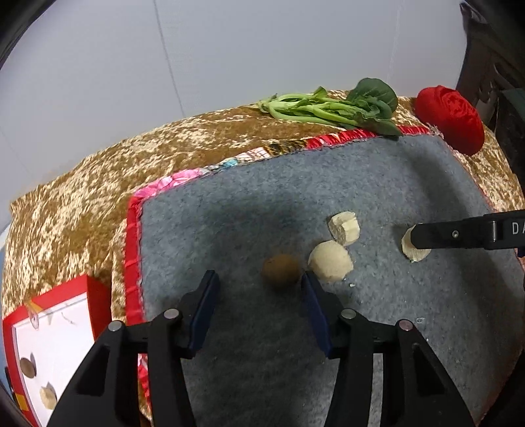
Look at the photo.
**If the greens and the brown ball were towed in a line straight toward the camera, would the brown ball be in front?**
yes

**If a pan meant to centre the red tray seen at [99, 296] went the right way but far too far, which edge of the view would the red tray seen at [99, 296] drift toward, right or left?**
right

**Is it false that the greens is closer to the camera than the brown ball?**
yes

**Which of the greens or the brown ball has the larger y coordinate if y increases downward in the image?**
the brown ball

